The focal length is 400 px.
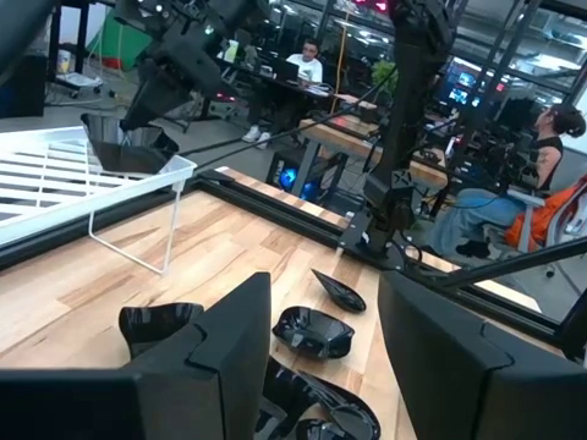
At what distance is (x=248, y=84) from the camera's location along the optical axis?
432.9cm

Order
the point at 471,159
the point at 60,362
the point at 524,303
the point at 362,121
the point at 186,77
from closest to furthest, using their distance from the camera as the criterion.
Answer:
the point at 60,362, the point at 186,77, the point at 524,303, the point at 362,121, the point at 471,159

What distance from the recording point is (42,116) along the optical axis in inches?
131.56

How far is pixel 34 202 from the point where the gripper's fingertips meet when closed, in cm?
29.4

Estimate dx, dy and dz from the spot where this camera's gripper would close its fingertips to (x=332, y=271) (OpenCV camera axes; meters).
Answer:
(0.056, 0.068, 0.562)

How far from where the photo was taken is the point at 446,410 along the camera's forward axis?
0.230 feet

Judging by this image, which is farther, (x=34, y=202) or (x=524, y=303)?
(x=524, y=303)

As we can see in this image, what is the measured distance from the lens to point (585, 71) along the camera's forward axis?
10.969 ft

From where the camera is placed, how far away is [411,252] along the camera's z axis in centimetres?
79.2

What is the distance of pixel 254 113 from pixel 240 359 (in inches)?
175.07

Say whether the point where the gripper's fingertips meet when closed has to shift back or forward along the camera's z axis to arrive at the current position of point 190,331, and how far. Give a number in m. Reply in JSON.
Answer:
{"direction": "back", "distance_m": 0.039}

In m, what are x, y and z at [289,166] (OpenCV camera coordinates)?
(-0.029, -0.364, 2.722)

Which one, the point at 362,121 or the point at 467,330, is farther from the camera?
the point at 362,121

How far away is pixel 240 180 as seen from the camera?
90.0cm

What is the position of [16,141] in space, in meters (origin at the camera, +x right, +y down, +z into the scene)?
(-0.272, -0.078, 0.385)

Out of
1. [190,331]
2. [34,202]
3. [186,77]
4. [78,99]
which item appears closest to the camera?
[190,331]

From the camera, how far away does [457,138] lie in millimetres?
2420

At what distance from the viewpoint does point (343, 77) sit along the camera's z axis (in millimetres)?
3781

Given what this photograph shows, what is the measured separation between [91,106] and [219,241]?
13.040ft

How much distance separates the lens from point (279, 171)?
2.76m

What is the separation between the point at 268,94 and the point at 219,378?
14.395 ft

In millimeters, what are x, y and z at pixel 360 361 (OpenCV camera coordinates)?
(82, 174, 487)

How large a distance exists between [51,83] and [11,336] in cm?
449.1

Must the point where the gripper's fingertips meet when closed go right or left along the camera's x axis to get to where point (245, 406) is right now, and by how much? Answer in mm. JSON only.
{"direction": "left", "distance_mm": 19}

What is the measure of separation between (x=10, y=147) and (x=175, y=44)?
0.19 metres

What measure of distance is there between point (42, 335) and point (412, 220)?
23.08 inches

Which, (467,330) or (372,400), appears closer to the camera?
(467,330)
